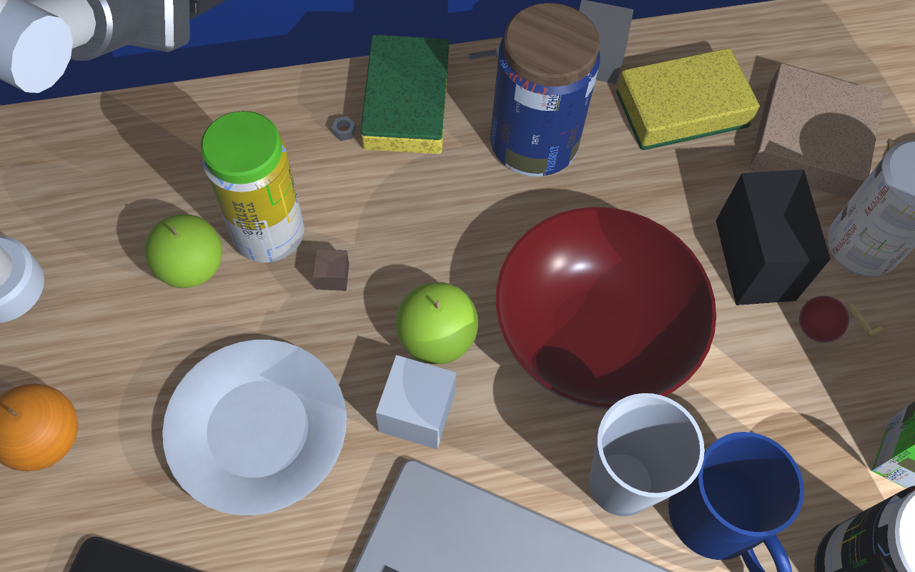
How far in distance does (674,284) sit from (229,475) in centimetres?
39.6

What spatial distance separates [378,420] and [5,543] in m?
0.297

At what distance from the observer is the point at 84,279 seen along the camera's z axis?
2.659 feet

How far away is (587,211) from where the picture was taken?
78.9cm

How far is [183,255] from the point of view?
763 mm

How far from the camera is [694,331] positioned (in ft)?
2.518

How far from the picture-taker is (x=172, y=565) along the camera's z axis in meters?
0.700

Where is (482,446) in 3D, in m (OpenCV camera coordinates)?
(0.020, 0.129, 0.755)

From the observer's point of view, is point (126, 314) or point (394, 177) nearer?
point (126, 314)

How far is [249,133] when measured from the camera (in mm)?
711

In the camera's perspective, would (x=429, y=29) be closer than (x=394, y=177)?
No

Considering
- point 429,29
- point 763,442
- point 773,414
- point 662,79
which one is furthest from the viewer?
point 429,29

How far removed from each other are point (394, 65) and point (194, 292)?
0.282 m

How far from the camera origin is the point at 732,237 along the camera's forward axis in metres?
0.814

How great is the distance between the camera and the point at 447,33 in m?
1.138

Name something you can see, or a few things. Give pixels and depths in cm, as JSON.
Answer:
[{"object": "block", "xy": [416, 402], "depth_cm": 71.8}, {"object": "sponge", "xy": [686, 99], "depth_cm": 87.2}]

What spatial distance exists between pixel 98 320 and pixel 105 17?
26.1 cm

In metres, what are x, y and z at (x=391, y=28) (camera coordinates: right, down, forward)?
(-0.078, -0.305, 1.110)
